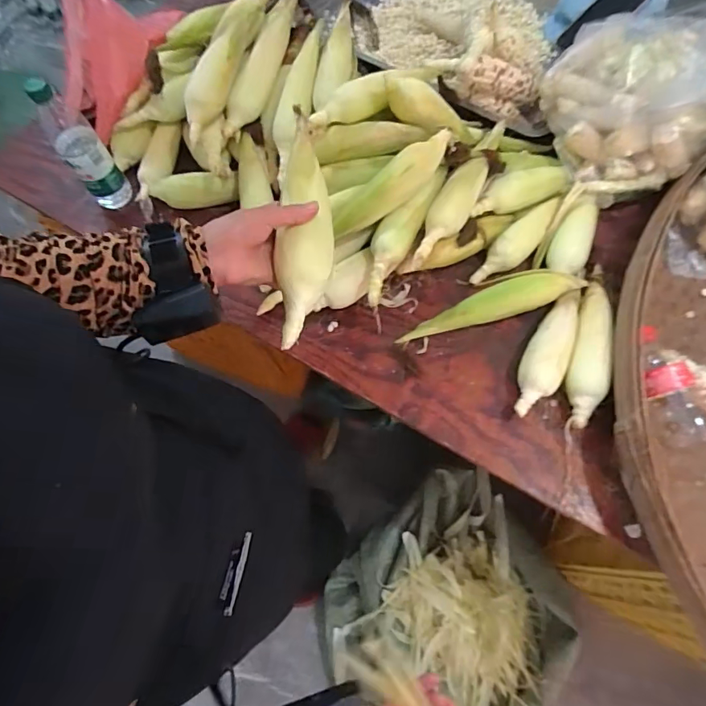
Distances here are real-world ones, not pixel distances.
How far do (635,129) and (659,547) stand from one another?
1.928ft

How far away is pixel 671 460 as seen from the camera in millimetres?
645

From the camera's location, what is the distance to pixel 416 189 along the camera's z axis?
698 millimetres

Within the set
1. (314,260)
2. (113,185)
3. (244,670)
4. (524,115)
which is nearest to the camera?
(314,260)

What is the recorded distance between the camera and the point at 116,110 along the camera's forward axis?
0.88 metres

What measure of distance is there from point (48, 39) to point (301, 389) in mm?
2181

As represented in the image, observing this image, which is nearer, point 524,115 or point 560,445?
point 560,445

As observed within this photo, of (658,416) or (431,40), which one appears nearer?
(658,416)

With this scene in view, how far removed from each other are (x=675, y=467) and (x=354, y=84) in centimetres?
70.5

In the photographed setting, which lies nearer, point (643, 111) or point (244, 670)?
point (643, 111)

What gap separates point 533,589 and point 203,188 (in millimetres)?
1038

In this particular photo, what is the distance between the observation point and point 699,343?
71.3cm

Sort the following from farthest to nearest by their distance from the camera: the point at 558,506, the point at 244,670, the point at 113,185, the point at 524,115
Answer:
the point at 244,670, the point at 524,115, the point at 113,185, the point at 558,506

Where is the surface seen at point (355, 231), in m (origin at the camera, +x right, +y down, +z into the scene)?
(0.003, -0.176, 0.698)

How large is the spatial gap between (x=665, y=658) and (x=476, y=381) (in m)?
1.00

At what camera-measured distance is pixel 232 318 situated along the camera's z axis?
0.77m

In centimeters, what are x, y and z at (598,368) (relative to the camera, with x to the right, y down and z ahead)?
(33.3, 2.1, 65.5)

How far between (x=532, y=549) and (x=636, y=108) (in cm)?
84.0

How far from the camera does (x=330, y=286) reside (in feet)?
2.34

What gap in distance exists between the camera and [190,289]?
0.41 m

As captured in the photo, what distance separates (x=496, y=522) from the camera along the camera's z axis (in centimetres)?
107.4

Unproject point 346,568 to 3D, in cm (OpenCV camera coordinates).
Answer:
(-1.4, 50.7, 113.7)

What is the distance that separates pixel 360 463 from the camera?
1.44 metres
